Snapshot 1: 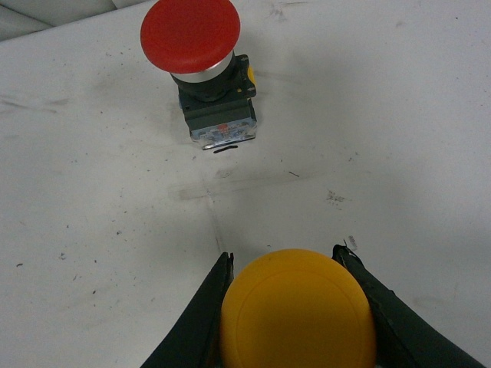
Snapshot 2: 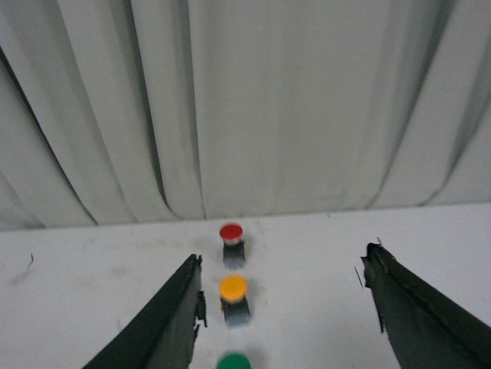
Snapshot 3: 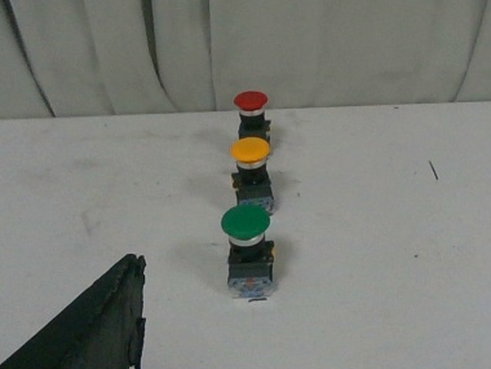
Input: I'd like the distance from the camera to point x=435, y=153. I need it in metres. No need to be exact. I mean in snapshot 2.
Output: 0.52 metres
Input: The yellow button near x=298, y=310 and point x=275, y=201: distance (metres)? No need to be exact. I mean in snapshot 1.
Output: 0.10 metres
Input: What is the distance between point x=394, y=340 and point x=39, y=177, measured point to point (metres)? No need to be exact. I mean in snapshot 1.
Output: 0.21 metres
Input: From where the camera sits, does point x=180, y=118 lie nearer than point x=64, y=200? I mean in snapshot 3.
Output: no
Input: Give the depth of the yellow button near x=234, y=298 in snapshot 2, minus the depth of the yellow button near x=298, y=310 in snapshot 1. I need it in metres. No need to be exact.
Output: 0.35 metres
